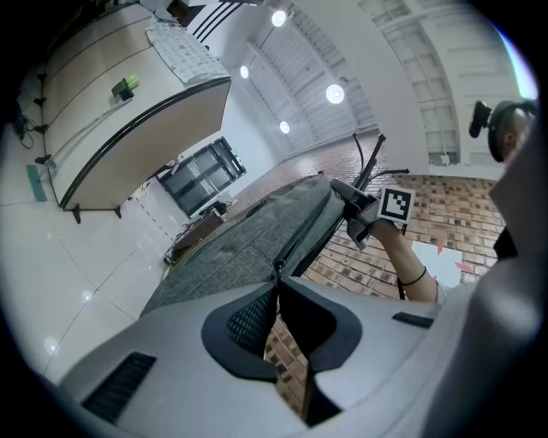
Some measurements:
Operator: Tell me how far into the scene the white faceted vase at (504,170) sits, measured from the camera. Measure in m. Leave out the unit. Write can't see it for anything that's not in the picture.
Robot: can't see it
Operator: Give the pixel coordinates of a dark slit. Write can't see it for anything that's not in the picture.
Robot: (292,251)
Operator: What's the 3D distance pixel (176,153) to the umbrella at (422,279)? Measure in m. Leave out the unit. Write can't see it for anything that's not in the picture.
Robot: can't see it
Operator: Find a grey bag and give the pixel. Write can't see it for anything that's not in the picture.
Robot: (230,244)
